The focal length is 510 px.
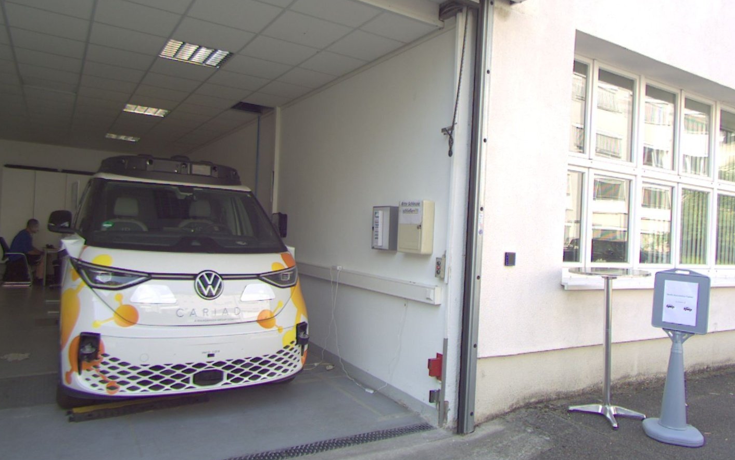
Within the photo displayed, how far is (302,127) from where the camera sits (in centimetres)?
638

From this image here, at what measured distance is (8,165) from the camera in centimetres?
1136

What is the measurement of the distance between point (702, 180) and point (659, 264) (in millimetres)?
1333

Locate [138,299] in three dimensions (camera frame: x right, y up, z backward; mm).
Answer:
(-1629, -476, -3637)

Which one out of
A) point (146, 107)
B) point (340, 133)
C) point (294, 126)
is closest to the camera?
point (340, 133)

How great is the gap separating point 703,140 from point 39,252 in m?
11.7

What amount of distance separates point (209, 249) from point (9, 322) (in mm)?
8409

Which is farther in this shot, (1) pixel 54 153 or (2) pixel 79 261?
(1) pixel 54 153

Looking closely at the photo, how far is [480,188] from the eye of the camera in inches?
153

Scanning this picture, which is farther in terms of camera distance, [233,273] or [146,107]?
[146,107]

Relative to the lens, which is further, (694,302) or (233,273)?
(694,302)

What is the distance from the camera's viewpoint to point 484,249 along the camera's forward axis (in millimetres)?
3933

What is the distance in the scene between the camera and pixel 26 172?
37.5ft

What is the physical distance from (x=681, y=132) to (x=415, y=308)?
4596mm

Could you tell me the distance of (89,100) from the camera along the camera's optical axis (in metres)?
7.21

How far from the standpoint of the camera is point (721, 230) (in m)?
7.07

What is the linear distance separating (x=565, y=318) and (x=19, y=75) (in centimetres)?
658

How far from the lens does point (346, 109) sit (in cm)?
540

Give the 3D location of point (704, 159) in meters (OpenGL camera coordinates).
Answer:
(4.13, 0.83, -6.32)

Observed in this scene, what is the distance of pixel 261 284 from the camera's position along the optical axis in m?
4.16

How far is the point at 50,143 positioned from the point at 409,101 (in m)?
10.6

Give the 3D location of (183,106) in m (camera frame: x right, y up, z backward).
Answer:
(-2.67, 1.71, -7.41)

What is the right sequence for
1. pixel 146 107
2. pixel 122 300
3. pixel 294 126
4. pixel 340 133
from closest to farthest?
pixel 122 300
pixel 340 133
pixel 294 126
pixel 146 107
